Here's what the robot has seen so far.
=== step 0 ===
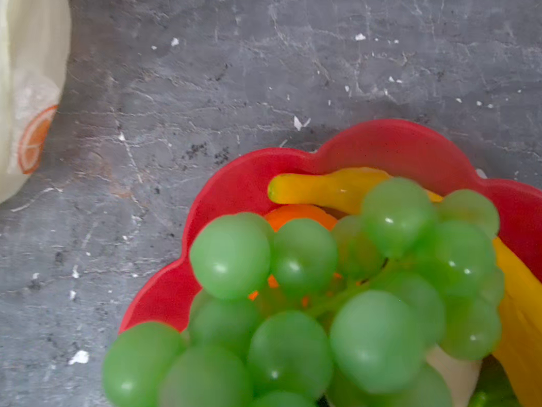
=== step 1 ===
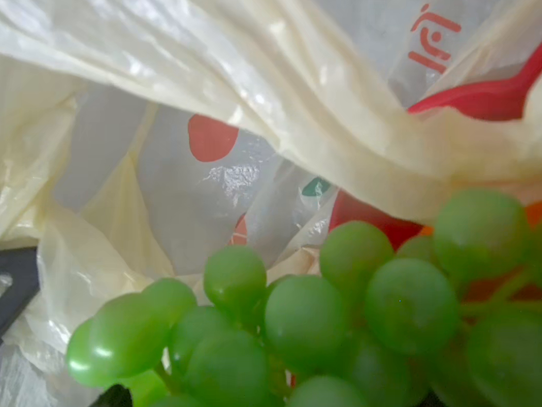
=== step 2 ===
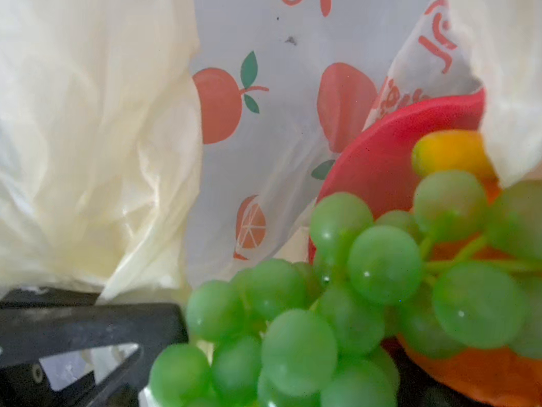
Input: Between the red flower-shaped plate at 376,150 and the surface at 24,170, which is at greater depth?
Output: the red flower-shaped plate at 376,150
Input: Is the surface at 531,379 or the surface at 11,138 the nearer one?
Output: the surface at 11,138
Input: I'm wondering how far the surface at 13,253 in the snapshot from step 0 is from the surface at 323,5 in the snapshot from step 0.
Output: about 28.1 cm
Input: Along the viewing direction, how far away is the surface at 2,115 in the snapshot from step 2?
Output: about 7.4 cm
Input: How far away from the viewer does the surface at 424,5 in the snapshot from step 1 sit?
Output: about 17.2 cm
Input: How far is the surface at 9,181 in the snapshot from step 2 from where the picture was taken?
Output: about 8.0 cm
